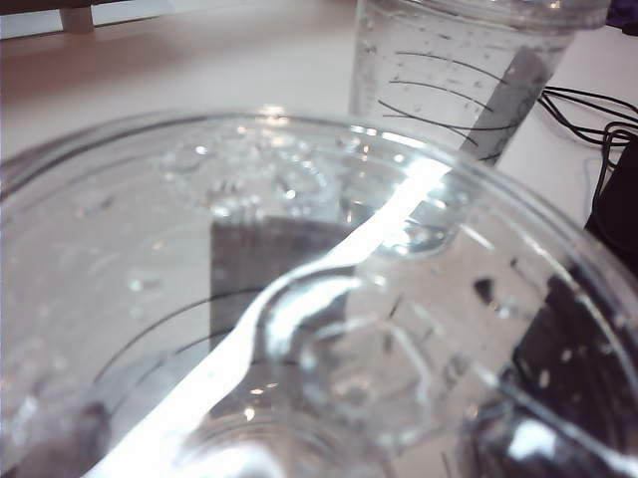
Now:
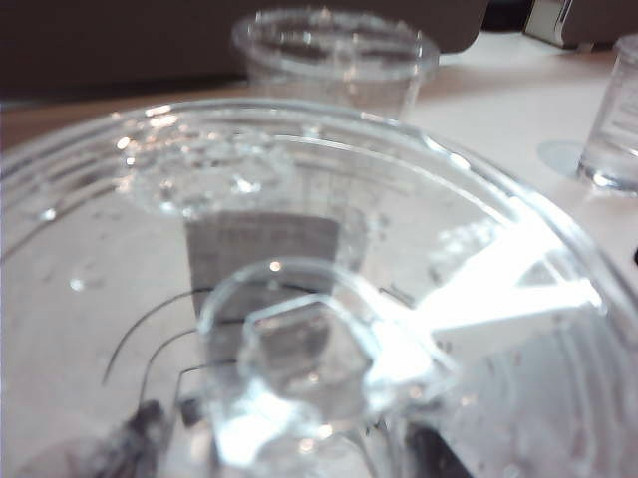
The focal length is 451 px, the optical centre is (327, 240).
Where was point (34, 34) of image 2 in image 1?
out of view
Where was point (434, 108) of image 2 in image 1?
[96, 102]
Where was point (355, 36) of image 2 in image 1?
out of view
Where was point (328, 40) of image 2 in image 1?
out of view
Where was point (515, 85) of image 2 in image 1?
[256, 43]
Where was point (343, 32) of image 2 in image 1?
out of view
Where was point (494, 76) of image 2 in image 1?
[226, 30]
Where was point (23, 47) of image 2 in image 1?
out of view
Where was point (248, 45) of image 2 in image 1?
out of view
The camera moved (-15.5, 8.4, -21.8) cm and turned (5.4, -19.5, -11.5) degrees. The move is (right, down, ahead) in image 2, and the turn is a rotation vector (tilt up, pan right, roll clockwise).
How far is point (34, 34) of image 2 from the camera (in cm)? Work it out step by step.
Match in image 1: out of view, so can't triangulate
Depth by eye ≈ 39.5 cm
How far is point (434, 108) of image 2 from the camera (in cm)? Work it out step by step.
Match in image 1: (96, 102)
Lens distortion: small
With the camera's turn undone = (96, 102) rotated by (-5.4, 19.5, 11.5) degrees = (293, 134)
Shift in x = 293 − 434 = -141 px
Pixels from centre = 293 − 327 = -34 px
Depth = (focal length × move right − pixels from centre × move ahead) / shift = (451 × (-15.5) − (-34) × (-21.8)) / (-141) = (-6990.5 − 741.2) / (-141) = -7731.7 / (-141) = 54.8 cm
